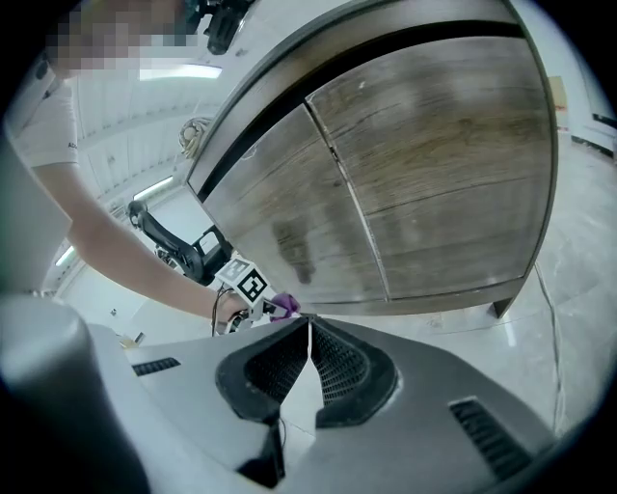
Q1. Please tell me whether pixel column 310, row 306 or pixel column 438, row 278 is farther from the camera.
(A) pixel column 310, row 306
(B) pixel column 438, row 278
A1. (A)

Q2. how far away is pixel column 323, row 233 from the camera in this shot
(A) 15 centimetres
(B) 28 centimetres
A2. (B)

Q3. Would pixel column 277, row 262 be farther from the viewpoint than pixel column 176, row 246?
(A) No
(B) Yes
A3. (A)

Q4. Camera distance of pixel column 191, row 150?
(A) 23 centimetres
(B) 103 centimetres
(C) 49 centimetres
A4. (A)

Q5. For this image, determine the depth of pixel column 399, row 292.
(A) 54 centimetres
(B) 31 centimetres
A5. (B)

Q6. How far is pixel column 310, row 306 away from pixel column 323, row 233?
(A) 32 centimetres
(B) 20 centimetres
A6. (A)

Q7. What is the true 3D distance from pixel column 438, row 278 to pixel column 277, row 262?
(A) 81 centimetres
(B) 39 centimetres
A7. (B)

